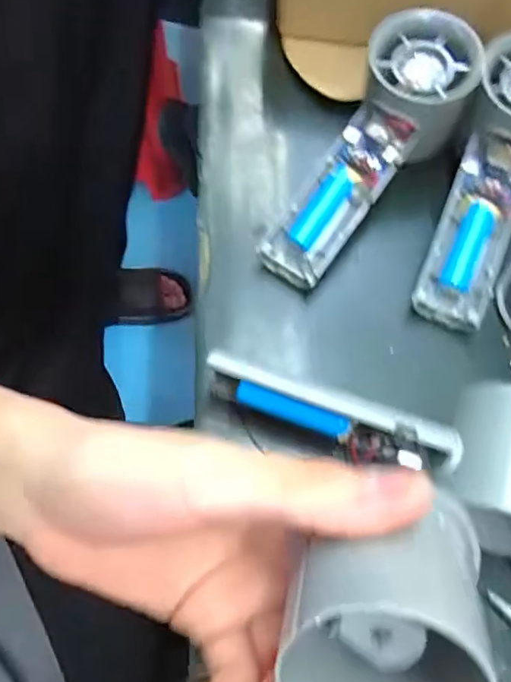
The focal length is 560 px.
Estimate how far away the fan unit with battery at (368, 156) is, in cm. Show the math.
Edges: (448, 14), (302, 291)
Real size ≈ 16.3 cm
Apparent size = √((448 - 302)² + (291 - 14)²) = 313 px
Depth = focal length × real size / apparent size = 560 × 16.3 / 313 = 29.2 cm
